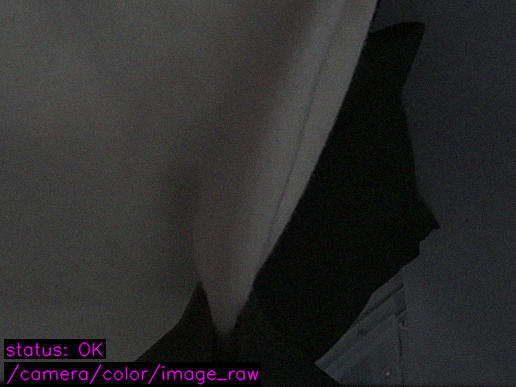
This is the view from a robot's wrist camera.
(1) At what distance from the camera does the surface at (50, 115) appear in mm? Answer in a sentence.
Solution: By my estimate, the surface at (50, 115) is 149 mm from the camera.
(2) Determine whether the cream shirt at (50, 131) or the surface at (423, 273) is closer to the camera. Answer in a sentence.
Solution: Comparing how far the cream shirt at (50, 131) and the surface at (423, 273) are from the camera, the nearer is the cream shirt at (50, 131).
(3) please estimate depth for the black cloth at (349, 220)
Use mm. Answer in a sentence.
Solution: From the lens, the black cloth at (349, 220) is about 282 mm away.
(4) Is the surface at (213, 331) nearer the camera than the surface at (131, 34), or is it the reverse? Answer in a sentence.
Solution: Between the surface at (213, 331) and the surface at (131, 34), the lens is nearest to the surface at (213, 331).
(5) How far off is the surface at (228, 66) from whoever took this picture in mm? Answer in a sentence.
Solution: The camera sees the surface at (228, 66) at a depth of 146 mm.
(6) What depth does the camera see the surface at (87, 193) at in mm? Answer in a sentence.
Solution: The surface at (87, 193) is at a depth of 157 mm.
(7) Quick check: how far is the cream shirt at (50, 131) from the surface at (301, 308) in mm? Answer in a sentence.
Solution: The actual distance between the cream shirt at (50, 131) and the surface at (301, 308) is close to 175 mm.
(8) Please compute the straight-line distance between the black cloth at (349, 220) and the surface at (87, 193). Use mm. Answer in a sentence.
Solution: The distance separating the black cloth at (349, 220) and the surface at (87, 193) is roughly 162 mm.
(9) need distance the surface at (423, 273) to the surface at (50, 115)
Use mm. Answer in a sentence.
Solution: The distance of the surface at (423, 273) from the surface at (50, 115) is about 302 mm.
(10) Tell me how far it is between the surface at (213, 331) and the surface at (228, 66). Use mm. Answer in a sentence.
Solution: The vector from the surface at (213, 331) to the surface at (228, 66) has a length of 77 mm.
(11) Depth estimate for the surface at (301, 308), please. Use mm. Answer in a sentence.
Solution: Seen from the camera, the surface at (301, 308) lies at a depth of 279 mm.
